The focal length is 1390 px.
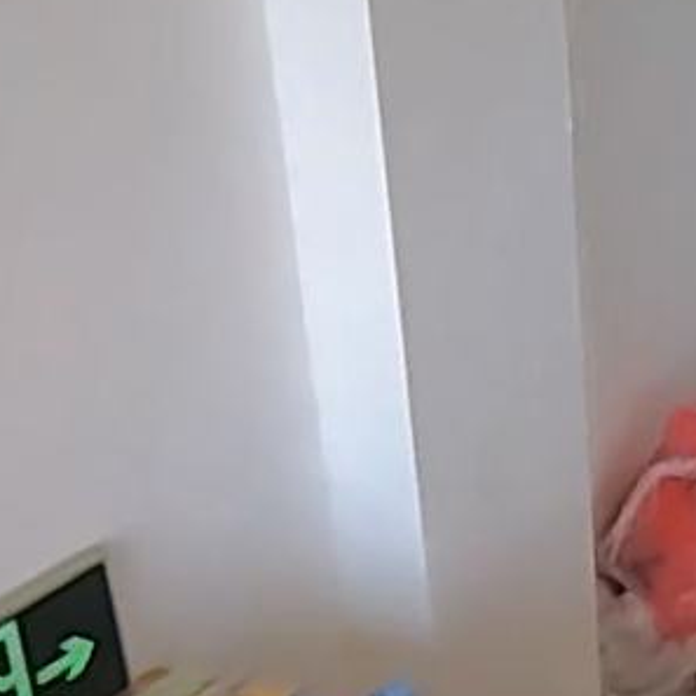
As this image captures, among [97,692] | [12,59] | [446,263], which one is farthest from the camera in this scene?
[446,263]

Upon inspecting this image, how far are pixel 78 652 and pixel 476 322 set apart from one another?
663mm

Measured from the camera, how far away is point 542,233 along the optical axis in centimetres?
176.5

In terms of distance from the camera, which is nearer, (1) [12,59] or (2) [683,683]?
(1) [12,59]

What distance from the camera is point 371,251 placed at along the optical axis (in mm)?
1489

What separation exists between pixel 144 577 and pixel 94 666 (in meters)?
0.126

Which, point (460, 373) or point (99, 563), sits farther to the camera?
point (460, 373)

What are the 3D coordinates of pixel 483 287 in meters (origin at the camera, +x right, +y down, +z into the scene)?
(0.166, -0.074, 1.706)

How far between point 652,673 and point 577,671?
214 mm

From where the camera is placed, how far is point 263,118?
1444 mm

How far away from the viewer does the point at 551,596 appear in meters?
1.906

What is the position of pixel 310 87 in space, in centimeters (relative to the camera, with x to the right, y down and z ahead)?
(-3.5, -25.9, 143.8)

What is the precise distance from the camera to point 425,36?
1.518 meters

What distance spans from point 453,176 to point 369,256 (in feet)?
0.586

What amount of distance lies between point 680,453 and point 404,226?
33.66 inches

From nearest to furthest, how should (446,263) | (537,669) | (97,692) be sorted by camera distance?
(97,692) → (446,263) → (537,669)

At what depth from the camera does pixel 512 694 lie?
187.4 centimetres

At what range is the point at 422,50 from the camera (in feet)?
4.974

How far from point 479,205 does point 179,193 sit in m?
0.422

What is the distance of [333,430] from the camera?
1.566 meters

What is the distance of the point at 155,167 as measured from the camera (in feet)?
4.411

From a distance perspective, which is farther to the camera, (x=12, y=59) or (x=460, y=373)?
(x=460, y=373)

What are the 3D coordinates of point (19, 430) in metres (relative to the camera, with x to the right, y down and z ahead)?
(-0.292, 0.075, 1.276)
